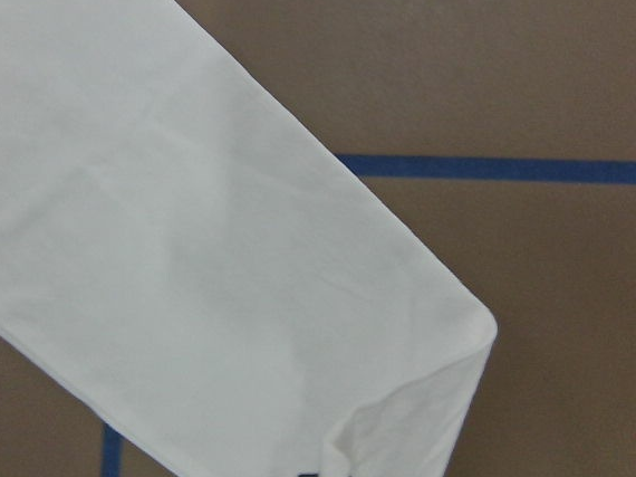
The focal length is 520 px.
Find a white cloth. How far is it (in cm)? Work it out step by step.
Position in the image: (131, 211)
Opposite edges: (49, 373), (283, 109)
Size in pixels = √((283 − 49)² + (373 − 109)²) = 353 px
True size ≈ 16.7 cm
Depth = focal length × true size / size in pixels = 520 × 16.7 / 353 = 24.6 cm
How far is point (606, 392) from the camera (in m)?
0.22
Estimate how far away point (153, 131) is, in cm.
24.6
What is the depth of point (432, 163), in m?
0.23
